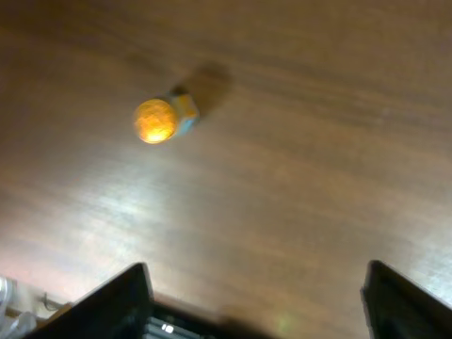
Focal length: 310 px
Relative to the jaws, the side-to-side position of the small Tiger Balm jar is 9cm left.
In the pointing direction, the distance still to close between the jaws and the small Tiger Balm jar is 20cm.
